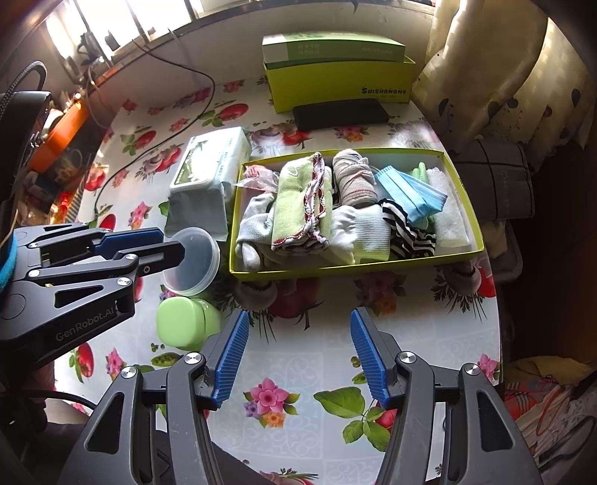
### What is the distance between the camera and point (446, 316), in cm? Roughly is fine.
about 21cm

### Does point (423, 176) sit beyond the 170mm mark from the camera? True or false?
true

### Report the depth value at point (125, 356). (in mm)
about 236mm

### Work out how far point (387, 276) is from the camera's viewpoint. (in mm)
about 236mm

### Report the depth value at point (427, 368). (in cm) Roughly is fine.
about 7cm

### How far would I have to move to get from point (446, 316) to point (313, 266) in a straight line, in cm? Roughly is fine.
about 16cm

